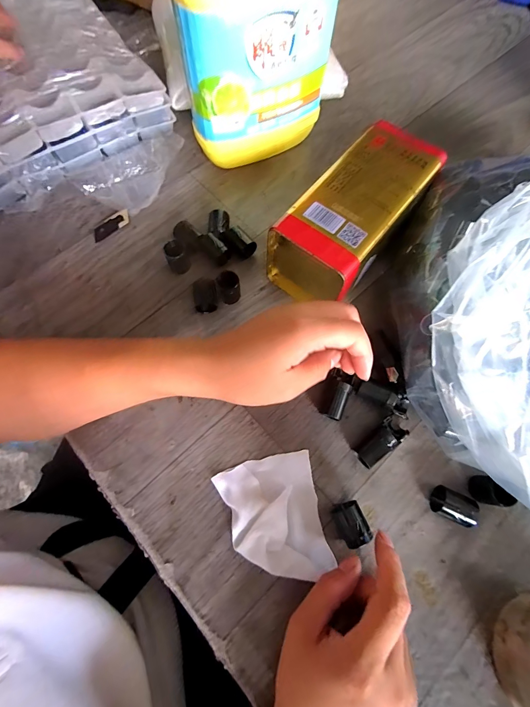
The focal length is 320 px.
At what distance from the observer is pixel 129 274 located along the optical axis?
0.335 m

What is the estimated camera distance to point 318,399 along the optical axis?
0.298 metres

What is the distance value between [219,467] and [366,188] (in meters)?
0.276

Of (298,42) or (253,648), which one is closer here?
(253,648)

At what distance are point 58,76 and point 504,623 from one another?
63.9 cm

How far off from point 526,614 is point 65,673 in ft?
1.080

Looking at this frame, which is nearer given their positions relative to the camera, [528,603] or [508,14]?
[528,603]

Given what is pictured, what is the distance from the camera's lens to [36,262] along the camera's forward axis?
33.3cm

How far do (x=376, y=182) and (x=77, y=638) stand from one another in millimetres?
435

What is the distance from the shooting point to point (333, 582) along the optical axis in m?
0.220

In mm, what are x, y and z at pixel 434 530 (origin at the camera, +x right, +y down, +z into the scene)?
(141, 148, 265)

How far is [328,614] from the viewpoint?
0.686 ft

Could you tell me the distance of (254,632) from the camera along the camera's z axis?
240mm

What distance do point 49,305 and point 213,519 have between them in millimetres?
265

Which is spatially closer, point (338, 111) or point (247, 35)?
point (247, 35)

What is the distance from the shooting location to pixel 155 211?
359 millimetres

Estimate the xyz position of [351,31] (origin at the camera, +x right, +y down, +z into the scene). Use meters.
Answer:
(0.128, -0.478, 0.473)

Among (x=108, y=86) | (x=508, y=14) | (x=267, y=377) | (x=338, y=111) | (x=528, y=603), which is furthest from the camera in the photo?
(x=508, y=14)

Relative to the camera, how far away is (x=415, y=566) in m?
0.256

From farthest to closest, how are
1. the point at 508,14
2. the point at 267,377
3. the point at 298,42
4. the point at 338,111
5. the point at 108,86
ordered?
the point at 508,14 → the point at 338,111 → the point at 108,86 → the point at 298,42 → the point at 267,377

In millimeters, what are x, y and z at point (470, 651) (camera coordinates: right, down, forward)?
(154, 223, 238)

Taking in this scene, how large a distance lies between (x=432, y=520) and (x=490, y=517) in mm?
50

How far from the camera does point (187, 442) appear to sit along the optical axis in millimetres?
284
